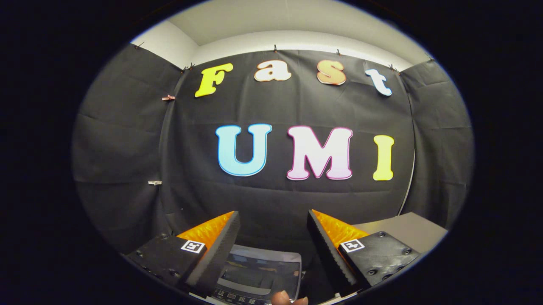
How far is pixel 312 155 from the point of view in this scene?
0.700 metres

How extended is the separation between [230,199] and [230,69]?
104.1 centimetres

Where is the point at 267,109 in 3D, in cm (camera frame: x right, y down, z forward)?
(-4.1, -31.6, 74.0)

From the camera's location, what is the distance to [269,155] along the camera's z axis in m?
0.723

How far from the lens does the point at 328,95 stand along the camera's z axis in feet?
2.289

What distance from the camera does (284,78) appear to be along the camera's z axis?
742 millimetres

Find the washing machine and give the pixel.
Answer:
(258, 273)

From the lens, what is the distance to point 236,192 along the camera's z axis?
0.724 meters

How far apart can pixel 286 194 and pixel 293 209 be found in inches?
4.17

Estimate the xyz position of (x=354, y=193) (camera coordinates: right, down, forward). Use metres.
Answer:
(0.441, 0.223, 0.657)

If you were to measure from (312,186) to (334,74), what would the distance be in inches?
32.46

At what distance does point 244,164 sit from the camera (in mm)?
730

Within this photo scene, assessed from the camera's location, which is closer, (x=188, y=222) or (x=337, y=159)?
(x=337, y=159)

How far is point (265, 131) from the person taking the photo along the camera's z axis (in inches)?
28.76

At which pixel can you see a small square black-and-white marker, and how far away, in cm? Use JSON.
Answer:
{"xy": [193, 246], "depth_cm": 6.2}

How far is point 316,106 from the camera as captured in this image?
2.316 ft

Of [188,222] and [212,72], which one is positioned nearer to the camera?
[188,222]

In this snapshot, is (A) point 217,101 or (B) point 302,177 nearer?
(B) point 302,177

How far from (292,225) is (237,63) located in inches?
52.34
